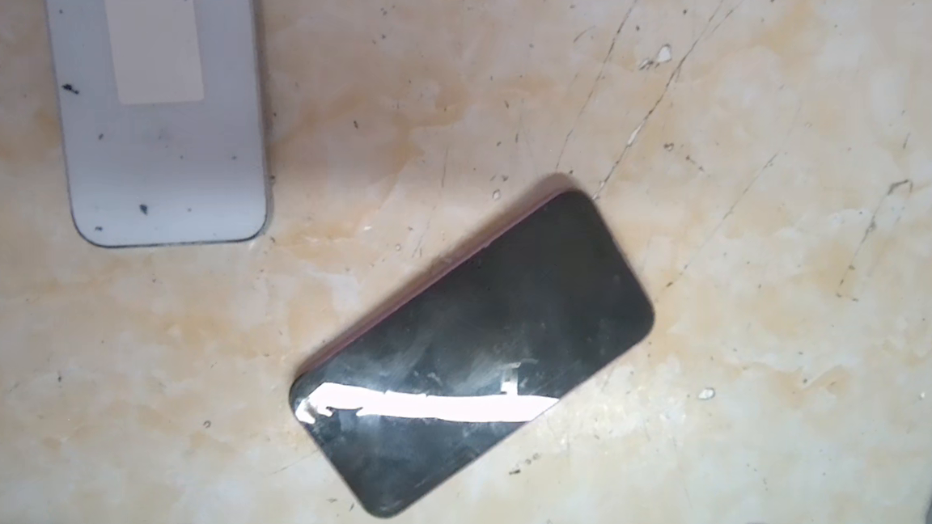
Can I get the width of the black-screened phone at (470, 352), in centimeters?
7.5cm.

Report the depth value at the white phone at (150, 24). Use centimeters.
19.5cm.

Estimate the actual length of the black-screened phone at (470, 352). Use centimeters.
14.6cm.

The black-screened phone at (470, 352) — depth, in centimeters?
22.5cm.

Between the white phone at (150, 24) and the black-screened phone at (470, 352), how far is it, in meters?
0.165m.

